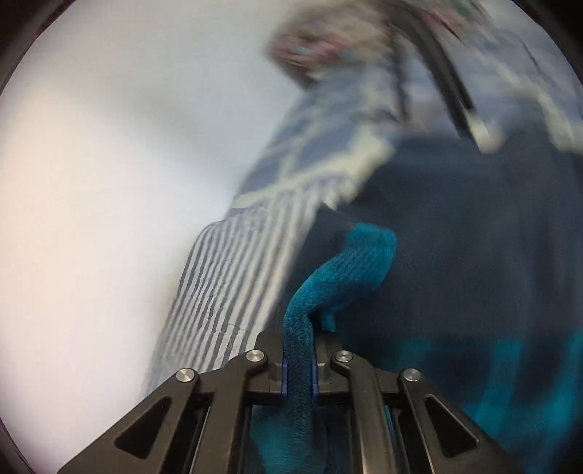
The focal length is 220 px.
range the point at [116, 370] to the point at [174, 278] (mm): 229
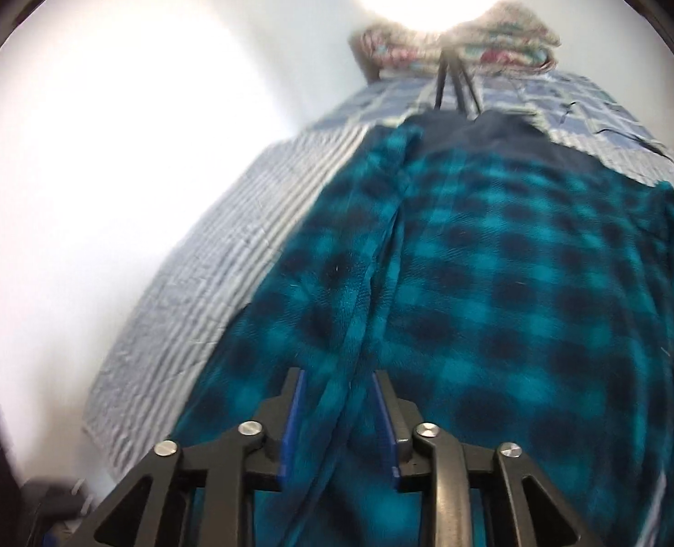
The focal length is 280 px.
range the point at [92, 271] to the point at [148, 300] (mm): 121
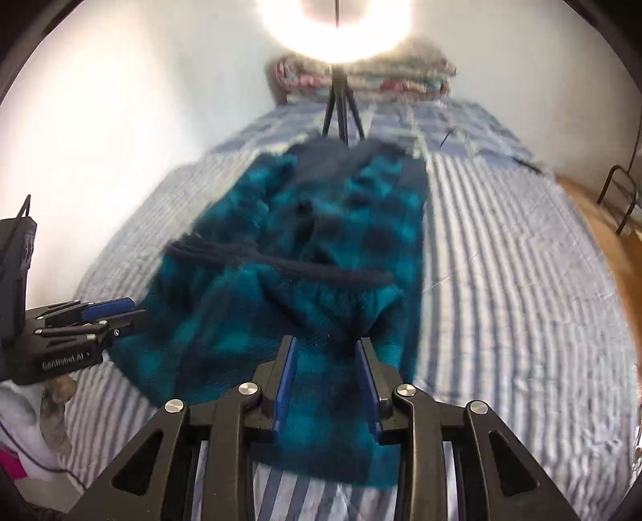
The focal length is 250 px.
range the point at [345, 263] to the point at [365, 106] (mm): 792
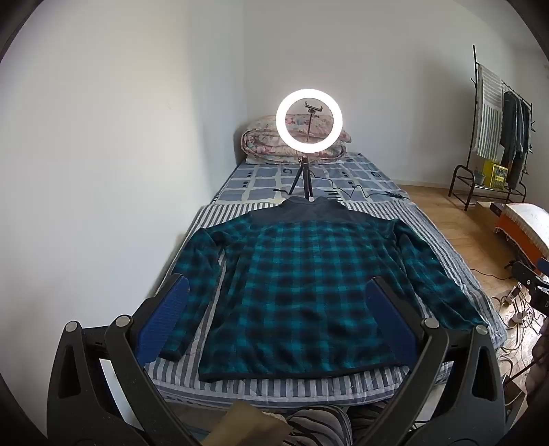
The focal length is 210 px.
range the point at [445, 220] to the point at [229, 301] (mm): 1850
